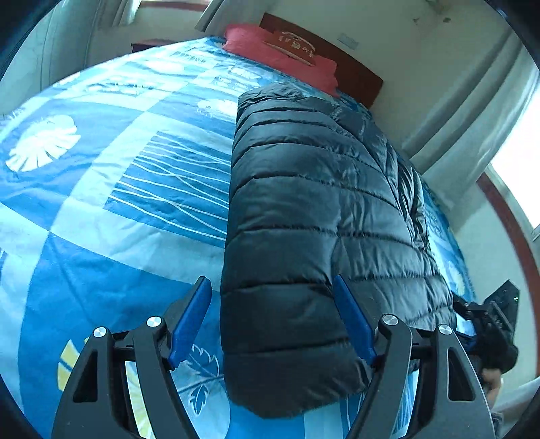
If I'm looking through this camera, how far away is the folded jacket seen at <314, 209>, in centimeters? 13.8 centimeters
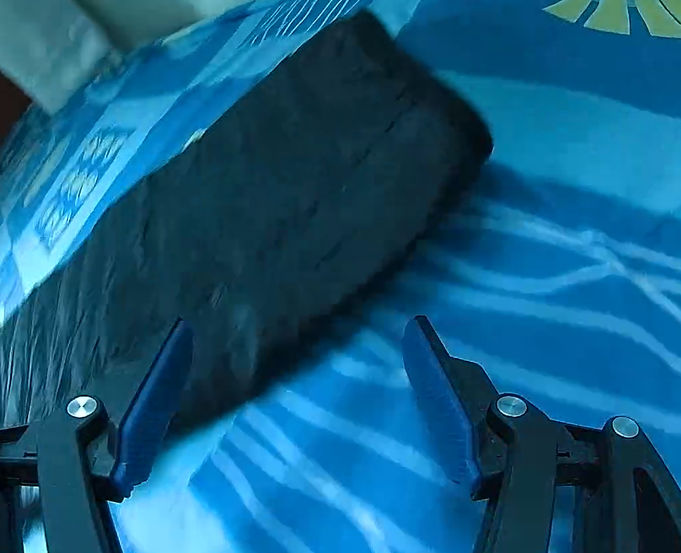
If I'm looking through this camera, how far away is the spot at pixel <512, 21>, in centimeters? 15.4 centimeters
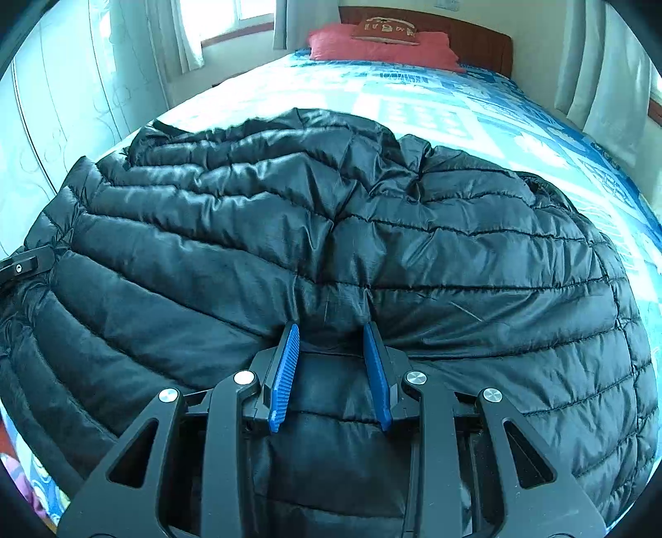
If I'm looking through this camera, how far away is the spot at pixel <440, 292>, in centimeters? 12.0 centimeters
